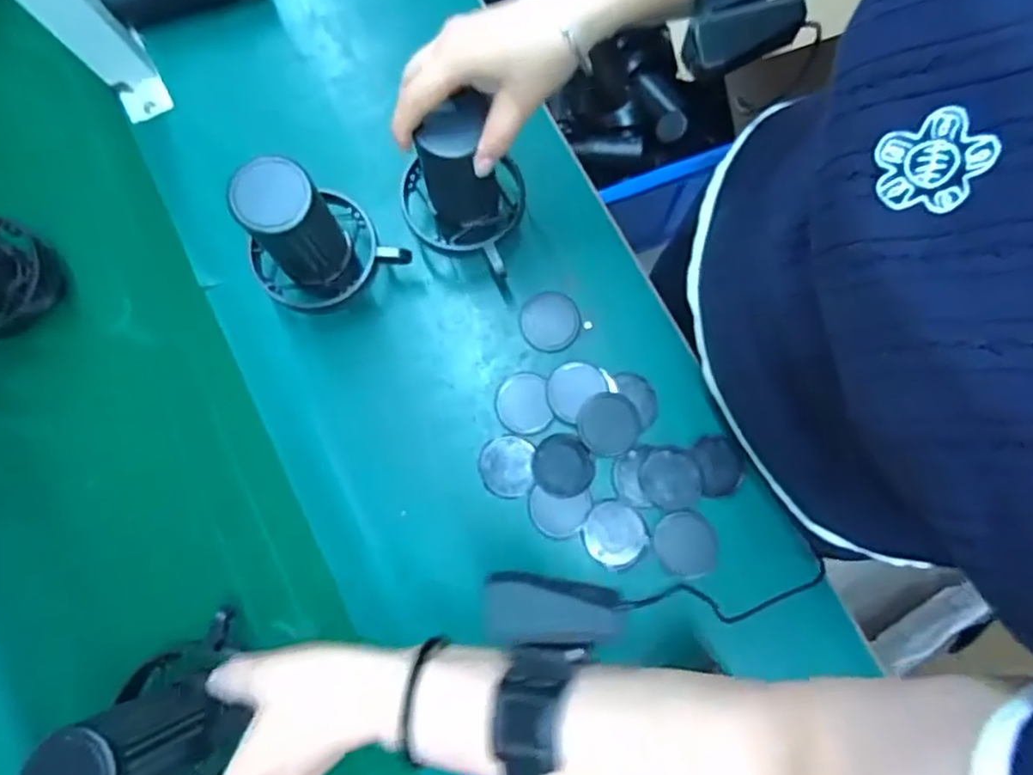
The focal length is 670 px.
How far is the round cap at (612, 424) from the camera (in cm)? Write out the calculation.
Edge pixels: (575, 425), (642, 425)
Physical size ~ 5.5 cm
Size in the image = 642 - 575 = 67 px
Distance = focal length * physical size / size in the image = 670 * 5.5 / 67 = 55.0 cm
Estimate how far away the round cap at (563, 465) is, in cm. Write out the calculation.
Edge pixels: (563, 433), (563, 497)
Physical size ~ 5.2 cm
Size in the image = 497 - 433 = 64 px
Distance = focal length * physical size / size in the image = 670 * 5.2 / 64 = 54.4 cm
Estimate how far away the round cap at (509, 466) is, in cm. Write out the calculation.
Edge pixels: (506, 434), (506, 499)
Physical size ~ 5.3 cm
Size in the image = 499 - 434 = 65 px
Distance = focal length * physical size / size in the image = 670 * 5.3 / 65 = 54.6 cm
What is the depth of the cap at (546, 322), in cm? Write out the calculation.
Edge pixels: (518, 322), (582, 322)
Physical size ~ 5.4 cm
Size in the image = 582 - 518 = 64 px
Distance = focal length * physical size / size in the image = 670 * 5.4 / 64 = 56.5 cm
